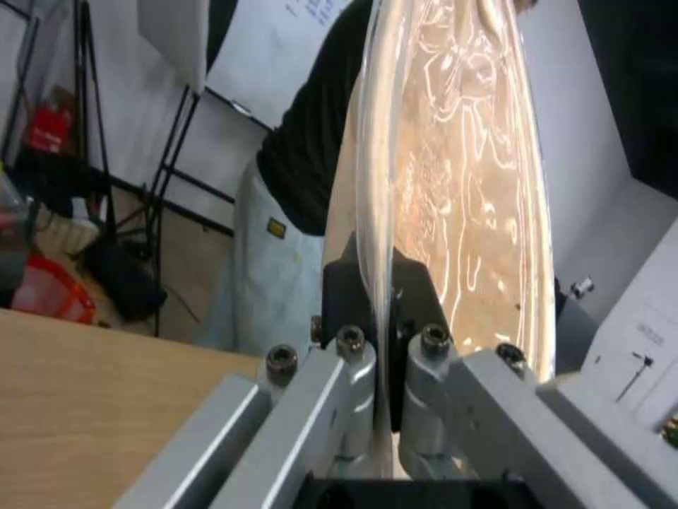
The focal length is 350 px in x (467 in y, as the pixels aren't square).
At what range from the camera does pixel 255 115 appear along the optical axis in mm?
2534

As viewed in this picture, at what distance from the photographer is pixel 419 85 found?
181 mm

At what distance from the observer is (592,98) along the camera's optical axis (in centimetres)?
395.7

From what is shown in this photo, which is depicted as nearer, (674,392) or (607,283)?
(674,392)

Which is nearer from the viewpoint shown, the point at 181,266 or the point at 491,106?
the point at 491,106

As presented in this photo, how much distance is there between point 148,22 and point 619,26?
179.31 inches

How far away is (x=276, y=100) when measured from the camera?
2577mm

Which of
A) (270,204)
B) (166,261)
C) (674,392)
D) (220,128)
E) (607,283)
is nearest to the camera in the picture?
(270,204)

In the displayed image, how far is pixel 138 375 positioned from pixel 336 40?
2.354ft

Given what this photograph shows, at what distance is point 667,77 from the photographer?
3.613 m

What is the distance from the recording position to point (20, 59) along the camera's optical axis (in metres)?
1.287

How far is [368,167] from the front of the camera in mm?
121

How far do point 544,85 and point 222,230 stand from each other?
351.7 centimetres

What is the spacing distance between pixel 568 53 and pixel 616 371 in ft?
9.735

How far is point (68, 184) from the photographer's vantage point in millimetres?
1914

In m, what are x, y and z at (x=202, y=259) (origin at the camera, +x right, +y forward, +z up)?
(-0.963, 2.448, -0.021)

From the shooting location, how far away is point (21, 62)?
1.295 metres

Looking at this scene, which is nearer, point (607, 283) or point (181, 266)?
point (181, 266)

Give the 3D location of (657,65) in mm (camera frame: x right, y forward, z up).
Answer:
(3513, 3741, 1567)

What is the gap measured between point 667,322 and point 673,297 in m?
0.233

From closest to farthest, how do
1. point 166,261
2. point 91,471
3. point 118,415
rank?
point 91,471 → point 118,415 → point 166,261

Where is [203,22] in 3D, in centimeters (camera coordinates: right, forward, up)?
(-50.4, 128.9, 65.9)

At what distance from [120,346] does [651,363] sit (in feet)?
17.930
